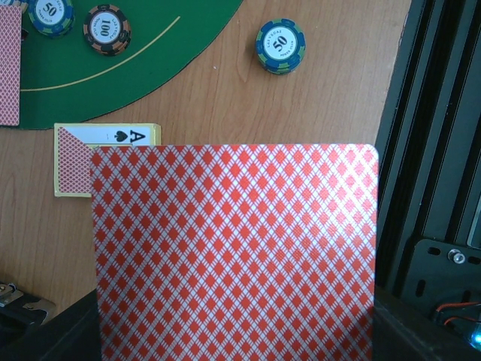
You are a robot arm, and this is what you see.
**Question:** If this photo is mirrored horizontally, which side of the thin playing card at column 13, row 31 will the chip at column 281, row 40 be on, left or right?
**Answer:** Left

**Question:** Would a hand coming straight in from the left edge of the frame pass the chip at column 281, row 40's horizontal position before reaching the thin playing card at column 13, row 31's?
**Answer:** No

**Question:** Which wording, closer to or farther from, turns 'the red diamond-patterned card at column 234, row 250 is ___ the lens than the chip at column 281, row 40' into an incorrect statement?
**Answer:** Farther from

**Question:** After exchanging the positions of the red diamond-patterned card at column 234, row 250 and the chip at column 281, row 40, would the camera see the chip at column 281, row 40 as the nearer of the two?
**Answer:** Yes

